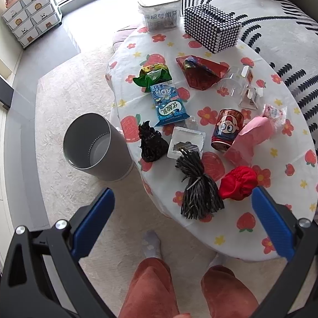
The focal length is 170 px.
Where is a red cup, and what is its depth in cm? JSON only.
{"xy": [227, 129], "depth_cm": 36.2}
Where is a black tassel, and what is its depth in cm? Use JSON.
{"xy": [198, 190], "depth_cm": 34.6}
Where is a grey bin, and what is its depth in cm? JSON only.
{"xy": [93, 147], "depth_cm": 77.9}
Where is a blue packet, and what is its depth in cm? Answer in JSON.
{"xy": [168, 106], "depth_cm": 40.7}
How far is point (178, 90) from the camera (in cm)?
47.0
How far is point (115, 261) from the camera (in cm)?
63.9
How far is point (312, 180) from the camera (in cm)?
38.0
